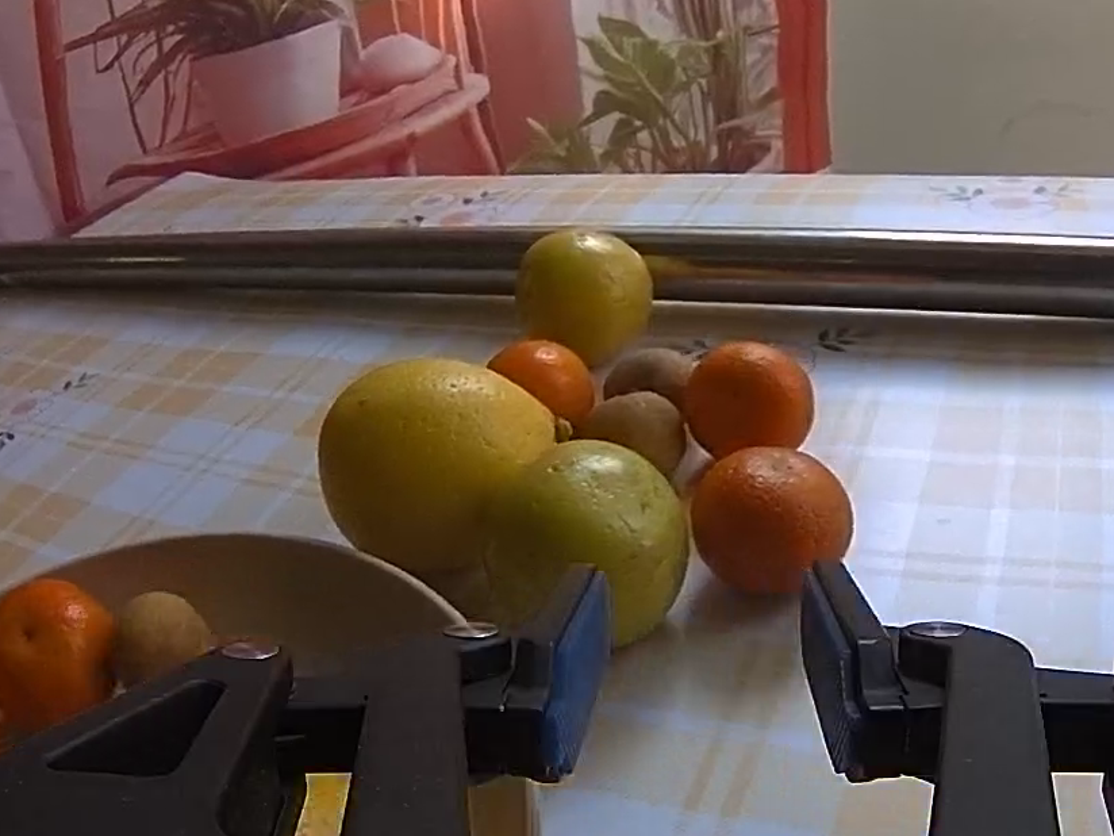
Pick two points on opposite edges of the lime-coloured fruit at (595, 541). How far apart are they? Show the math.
True span ~ 4.4 cm
Edge pixels: (490, 520), (685, 560)
Span in the image = sqrt((685 - 490)**2 + (560 - 520)**2) = 199 px
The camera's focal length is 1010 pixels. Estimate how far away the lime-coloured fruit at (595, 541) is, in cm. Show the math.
Depth = focal length * true span / span in the image = 1010 * 4.4 / 199 = 22.3 cm
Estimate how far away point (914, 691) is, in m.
0.096
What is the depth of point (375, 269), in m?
0.410
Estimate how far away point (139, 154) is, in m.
0.740
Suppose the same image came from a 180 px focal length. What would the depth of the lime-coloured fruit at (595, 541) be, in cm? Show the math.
Depth = focal length * true span / span in the image = 180 * 4.4 / 199 = 4.0 cm
